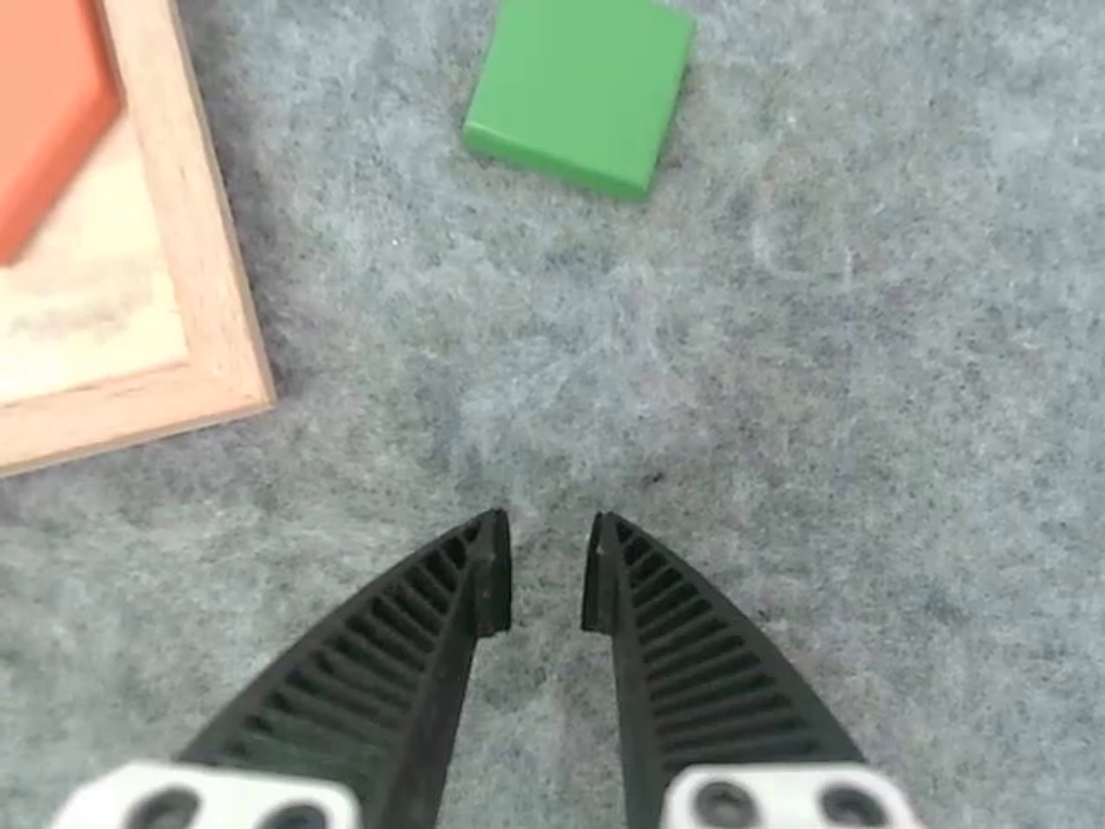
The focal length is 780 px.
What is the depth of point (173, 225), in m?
0.13
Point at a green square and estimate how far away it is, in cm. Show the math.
Position in the image: (582, 85)
Endpoints: (487, 54), (672, 111)
Size in the image = √((672 − 487)² + (111 − 54)²) = 194 px
Physical size ≈ 3.5 cm
Distance from the camera = focal length × physical size ÷ size in the image = 780 × 3.5 ÷ 194 = 14.1 cm
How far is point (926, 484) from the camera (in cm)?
15.8
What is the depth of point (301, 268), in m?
0.14
